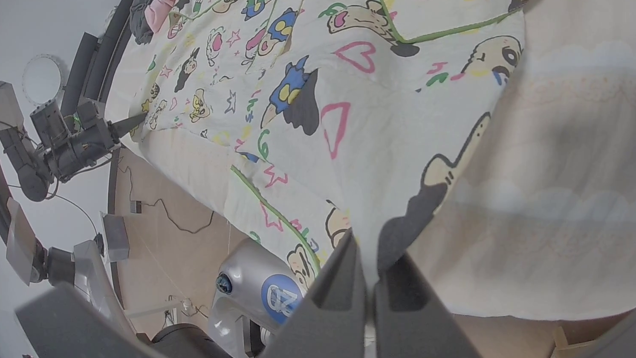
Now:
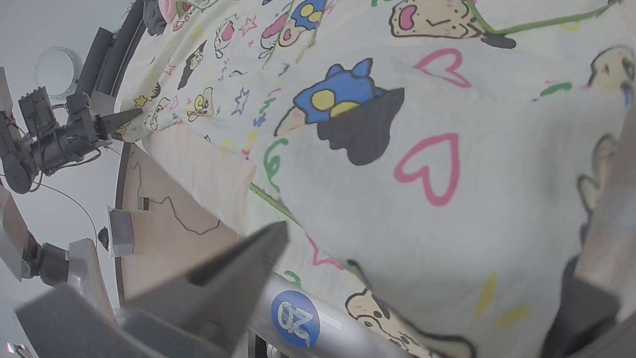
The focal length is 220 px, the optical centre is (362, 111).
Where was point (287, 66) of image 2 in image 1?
[264, 71]
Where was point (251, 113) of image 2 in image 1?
[241, 111]
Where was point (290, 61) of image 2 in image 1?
[266, 67]
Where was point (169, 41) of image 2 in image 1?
[163, 48]
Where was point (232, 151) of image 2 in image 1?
[227, 143]
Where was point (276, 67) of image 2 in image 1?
[256, 72]
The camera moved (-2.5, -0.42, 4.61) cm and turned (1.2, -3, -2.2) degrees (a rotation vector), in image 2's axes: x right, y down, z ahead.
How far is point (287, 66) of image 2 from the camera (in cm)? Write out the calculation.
In image 1: (264, 71)
Lens distortion: too large to triangulate
Estimated depth ≈ 13.6 cm
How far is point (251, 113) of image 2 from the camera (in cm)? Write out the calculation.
In image 1: (241, 111)
Lens distortion: too large to triangulate
Estimated depth ≈ 14.0 cm
